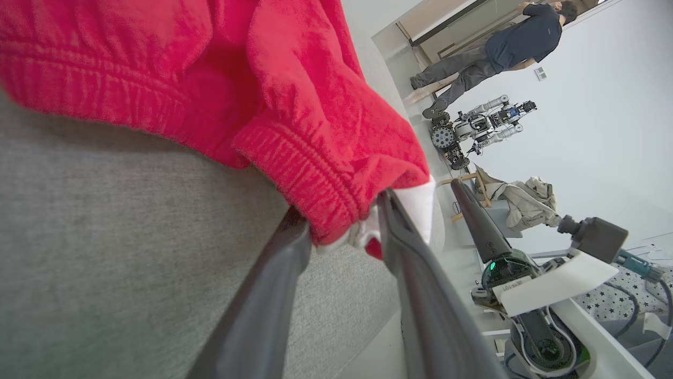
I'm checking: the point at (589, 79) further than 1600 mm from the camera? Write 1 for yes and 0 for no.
1
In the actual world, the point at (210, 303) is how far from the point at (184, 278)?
17 mm
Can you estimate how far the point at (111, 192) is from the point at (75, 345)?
49 mm
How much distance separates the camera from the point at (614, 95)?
2524 mm
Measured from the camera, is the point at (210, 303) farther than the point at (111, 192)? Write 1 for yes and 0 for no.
1
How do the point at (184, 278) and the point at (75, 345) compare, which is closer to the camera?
The point at (75, 345)
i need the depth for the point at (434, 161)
2533 mm
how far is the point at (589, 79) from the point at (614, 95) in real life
292 mm
